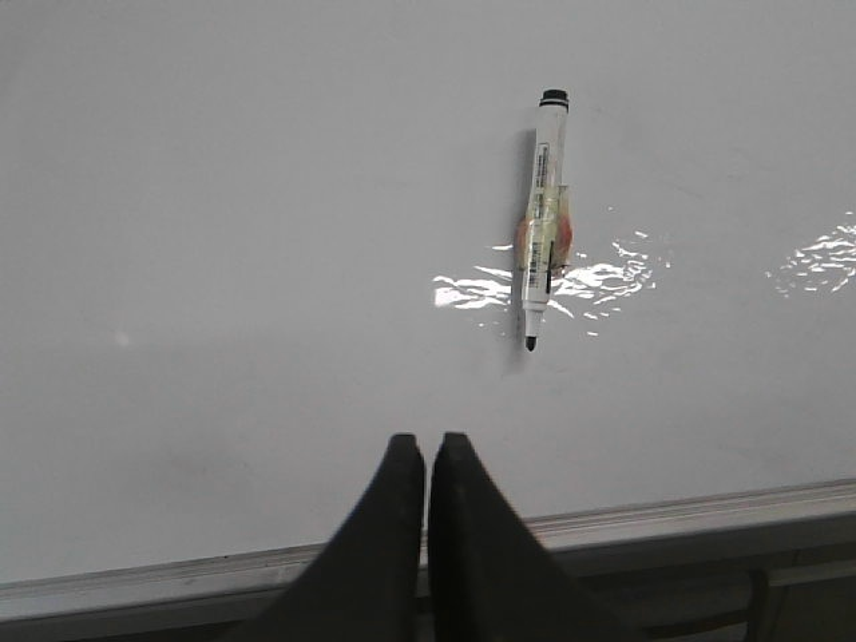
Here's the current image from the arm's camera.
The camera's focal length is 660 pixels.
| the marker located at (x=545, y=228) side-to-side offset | right: 64 mm |
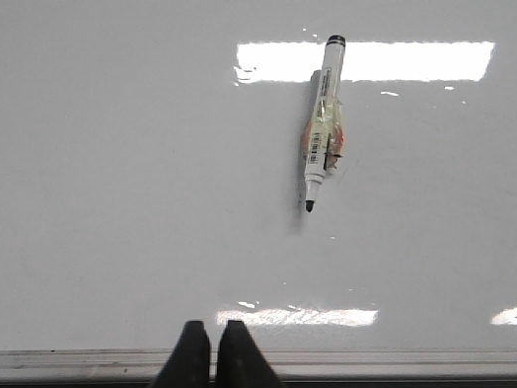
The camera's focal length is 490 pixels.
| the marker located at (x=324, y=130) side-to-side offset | right: 81 mm |
